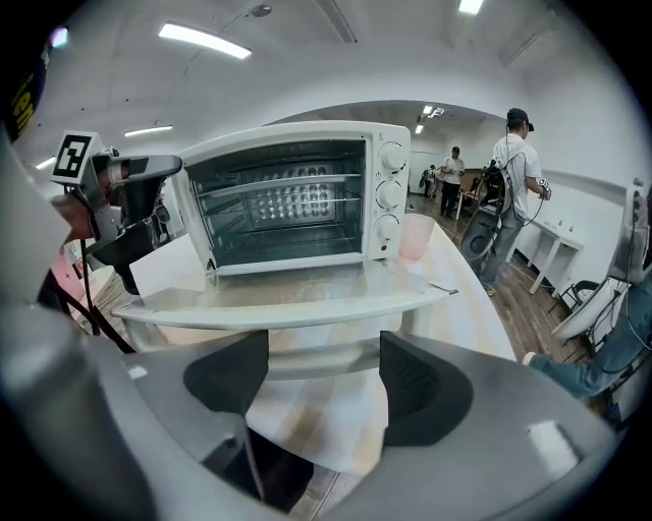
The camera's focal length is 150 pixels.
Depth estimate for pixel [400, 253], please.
369 mm.
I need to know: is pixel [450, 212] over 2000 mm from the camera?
Yes.
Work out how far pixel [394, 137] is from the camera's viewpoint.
202 mm.
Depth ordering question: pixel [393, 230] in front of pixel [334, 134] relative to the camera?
No.
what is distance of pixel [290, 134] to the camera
192 mm.
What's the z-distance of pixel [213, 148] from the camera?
182 mm.
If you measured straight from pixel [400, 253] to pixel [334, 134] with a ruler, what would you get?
305 mm.
